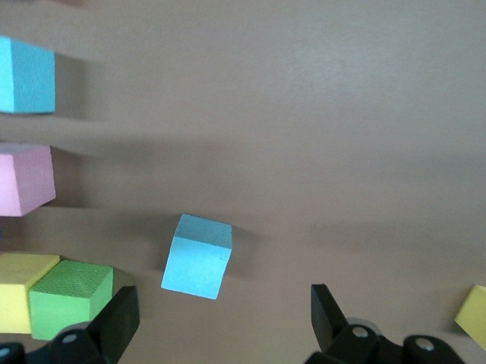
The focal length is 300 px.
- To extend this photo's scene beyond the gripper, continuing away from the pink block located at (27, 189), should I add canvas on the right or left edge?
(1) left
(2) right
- 2
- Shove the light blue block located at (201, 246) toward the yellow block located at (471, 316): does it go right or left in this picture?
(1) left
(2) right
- 2
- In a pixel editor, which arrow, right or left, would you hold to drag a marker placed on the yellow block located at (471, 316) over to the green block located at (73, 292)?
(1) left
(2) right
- 1
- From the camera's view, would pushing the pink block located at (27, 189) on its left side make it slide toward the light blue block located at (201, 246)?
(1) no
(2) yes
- 2
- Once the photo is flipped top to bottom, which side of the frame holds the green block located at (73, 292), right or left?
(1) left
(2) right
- 1
